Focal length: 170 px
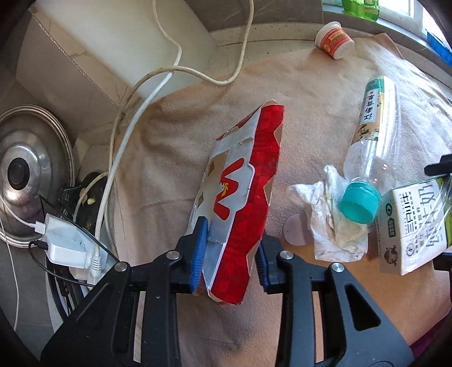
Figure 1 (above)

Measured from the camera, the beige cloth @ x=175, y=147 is 220 mm away.
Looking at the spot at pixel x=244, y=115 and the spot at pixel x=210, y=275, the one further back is the spot at pixel x=244, y=115.
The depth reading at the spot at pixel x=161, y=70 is 167 mm.
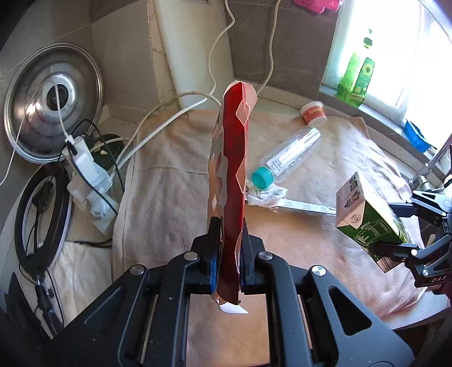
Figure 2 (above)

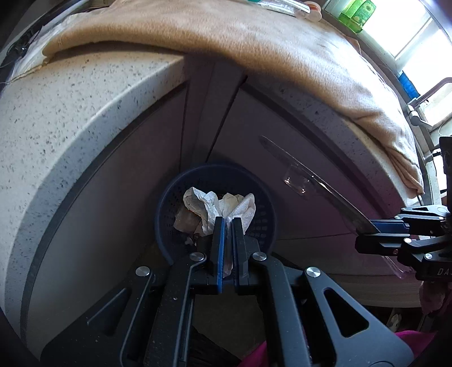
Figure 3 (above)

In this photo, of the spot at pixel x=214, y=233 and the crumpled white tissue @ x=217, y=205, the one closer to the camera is the spot at pixel x=214, y=233.
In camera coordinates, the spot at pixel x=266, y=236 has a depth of 371 mm.
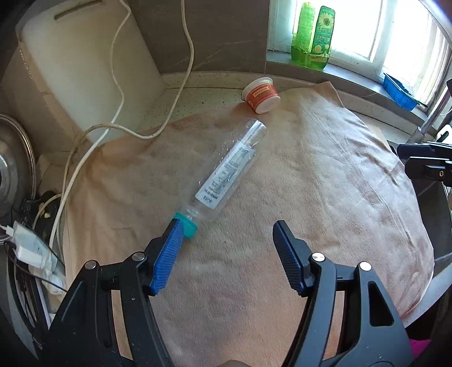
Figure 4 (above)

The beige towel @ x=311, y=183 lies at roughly 237 mm from the camera.
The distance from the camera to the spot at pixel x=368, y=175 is 230 mm.
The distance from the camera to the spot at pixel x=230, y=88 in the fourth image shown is 414 mm.
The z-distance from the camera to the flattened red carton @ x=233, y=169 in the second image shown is 90 mm.
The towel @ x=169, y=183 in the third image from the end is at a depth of 277 mm.
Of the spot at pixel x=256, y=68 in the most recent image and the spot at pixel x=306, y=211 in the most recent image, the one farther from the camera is the spot at pixel x=256, y=68 in the most recent image.
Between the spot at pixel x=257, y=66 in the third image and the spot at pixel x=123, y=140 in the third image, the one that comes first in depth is the spot at pixel x=257, y=66 in the third image.
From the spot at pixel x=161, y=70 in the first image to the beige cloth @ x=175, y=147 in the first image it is 102 mm.
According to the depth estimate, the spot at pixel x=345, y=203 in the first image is 99 mm from the camera.
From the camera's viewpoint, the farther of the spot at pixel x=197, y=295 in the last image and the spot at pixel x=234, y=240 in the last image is the spot at pixel x=234, y=240 in the last image.
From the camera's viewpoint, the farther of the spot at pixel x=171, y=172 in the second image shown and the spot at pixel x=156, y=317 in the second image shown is the spot at pixel x=171, y=172 in the second image shown.
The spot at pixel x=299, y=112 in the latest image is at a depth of 320 mm.
